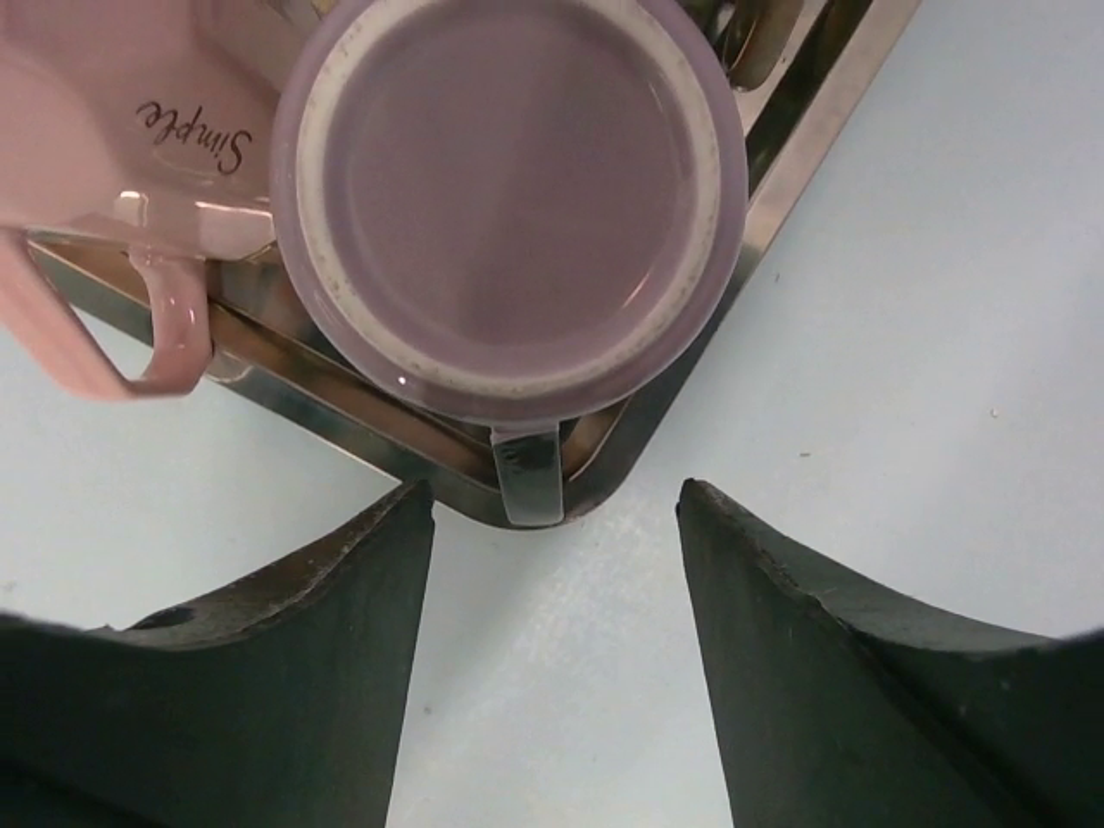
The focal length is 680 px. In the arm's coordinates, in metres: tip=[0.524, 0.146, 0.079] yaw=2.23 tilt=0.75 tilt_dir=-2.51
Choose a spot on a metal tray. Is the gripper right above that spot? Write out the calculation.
Metal tray: at (273, 357)
Where the gripper would land: (554, 494)
Offset right in the picture ~ -0.080 m
Offset up in the picture ~ 0.029 m
Picture right, in the arm's axes = (cos(yaw), sin(yaw)) = (cos(2.23), sin(2.23)) = (-0.612, 0.790)
Picture up, in the arm's axes = (-sin(yaw), cos(yaw)) = (-0.790, -0.612)
Move = offset right * picture right + offset up * picture up = -0.080 * (-0.612, 0.790) + 0.029 * (-0.790, -0.612) = (0.026, -0.081) m
Goal = tip + move = (0.524, 0.146) + (0.026, -0.081) = (0.550, 0.065) m
Distance to move = sqrt(0.026**2 + (-0.081)**2) = 0.085 m
Lined up (within 0.02 m)? 0.085 >= 0.02, so no
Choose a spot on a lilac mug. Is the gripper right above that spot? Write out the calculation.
Lilac mug: at (511, 176)
Where the gripper would land: (554, 494)
Offset right in the picture ~ -0.007 m
Offset up in the picture ~ 0.063 m
Picture right, in the arm's axes = (cos(yaw), sin(yaw)) = (cos(2.23), sin(2.23)) = (-0.612, 0.790)
Picture up, in the arm's axes = (-sin(yaw), cos(yaw)) = (-0.790, -0.612)
Move = offset right * picture right + offset up * picture up = -0.007 * (-0.612, 0.790) + 0.063 * (-0.790, -0.612) = (-0.045, -0.044) m
Goal = tip + move = (0.524, 0.146) + (-0.045, -0.044) = (0.479, 0.102) m
Distance to move = sqrt((-0.045)**2 + (-0.044)**2) = 0.063 m
Lined up (within 0.02 m)? 0.063 >= 0.02, so no
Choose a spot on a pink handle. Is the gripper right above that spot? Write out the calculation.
Pink handle: at (37, 311)
Where the gripper would land: (554, 494)
Offset right in the picture ~ -0.099 m
Offset up in the picture ~ 0.041 m
Picture right, in the arm's axes = (cos(yaw), sin(yaw)) = (cos(2.23), sin(2.23)) = (-0.612, 0.790)
Picture up, in the arm's axes = (-sin(yaw), cos(yaw)) = (-0.790, -0.612)
Move = offset right * picture right + offset up * picture up = -0.099 * (-0.612, 0.790) + 0.041 * (-0.790, -0.612) = (0.028, -0.103) m
Goal = tip + move = (0.524, 0.146) + (0.028, -0.103) = (0.552, 0.043) m
Distance to move = sqrt(0.028**2 + (-0.103)**2) = 0.107 m
Lined up (within 0.02 m)? 0.107 >= 0.02, so no
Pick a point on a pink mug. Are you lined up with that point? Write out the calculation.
Pink mug: at (135, 133)
Where the gripper would land: (554, 494)
Offset right in the picture ~ -0.069 m
Offset up in the picture ~ 0.070 m
Picture right, in the arm's axes = (cos(yaw), sin(yaw)) = (cos(2.23), sin(2.23)) = (-0.612, 0.790)
Picture up, in the arm's axes = (-sin(yaw), cos(yaw)) = (-0.790, -0.612)
Move = offset right * picture right + offset up * picture up = -0.069 * (-0.612, 0.790) + 0.070 * (-0.790, -0.612) = (-0.013, -0.097) m
Goal = tip + move = (0.524, 0.146) + (-0.013, -0.097) = (0.511, 0.049) m
Distance to move = sqrt((-0.013)**2 + (-0.097)**2) = 0.098 m
Lined up (within 0.02 m)? 0.098 >= 0.02, so no
